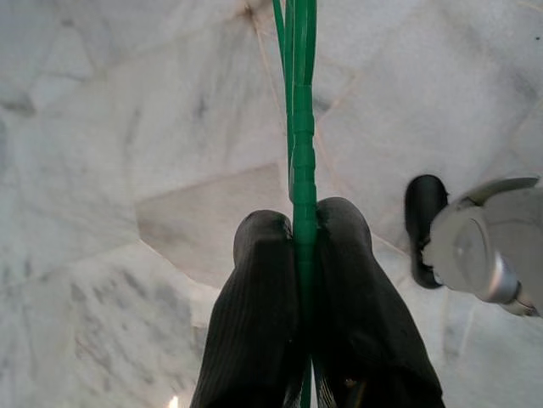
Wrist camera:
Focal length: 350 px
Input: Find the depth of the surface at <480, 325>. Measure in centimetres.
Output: 60
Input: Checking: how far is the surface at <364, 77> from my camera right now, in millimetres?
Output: 628
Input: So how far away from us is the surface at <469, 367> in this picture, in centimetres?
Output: 60
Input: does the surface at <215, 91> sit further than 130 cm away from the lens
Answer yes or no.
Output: No
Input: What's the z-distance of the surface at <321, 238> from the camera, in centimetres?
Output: 8
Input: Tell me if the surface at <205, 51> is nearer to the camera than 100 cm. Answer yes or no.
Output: Yes
